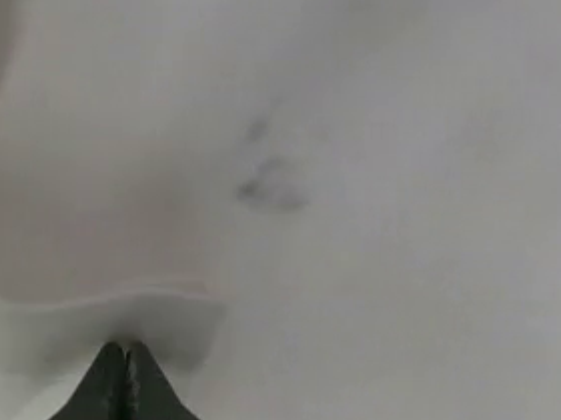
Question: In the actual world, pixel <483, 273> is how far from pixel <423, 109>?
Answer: Approximately 1.6 in

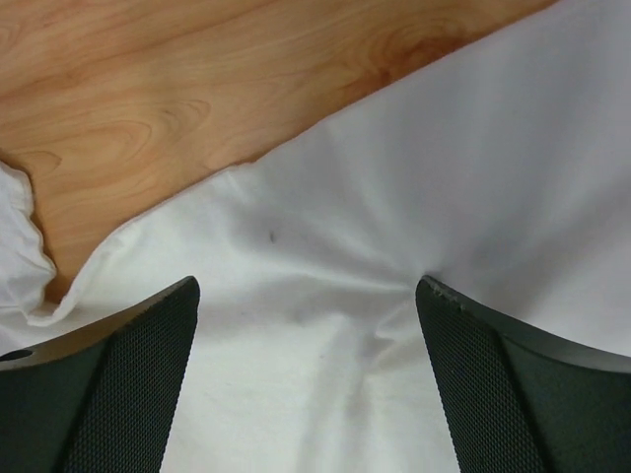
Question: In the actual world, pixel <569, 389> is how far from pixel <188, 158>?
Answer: Approximately 5.8 in

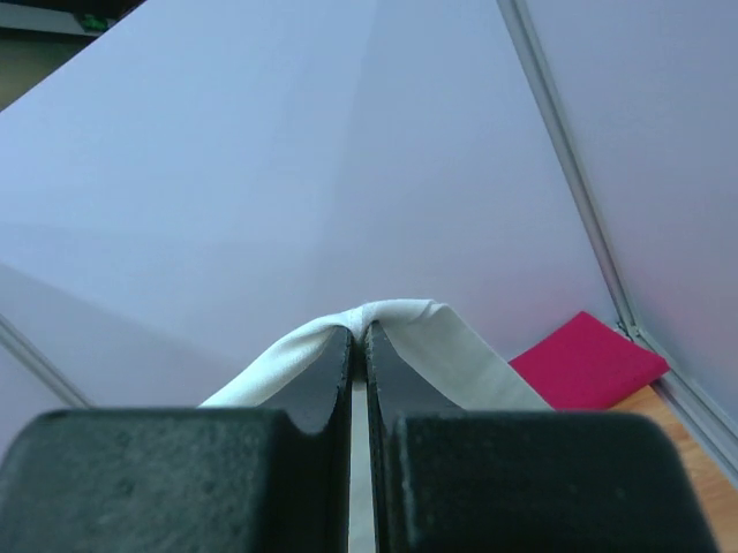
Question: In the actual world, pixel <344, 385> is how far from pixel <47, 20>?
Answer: Approximately 128.0 in

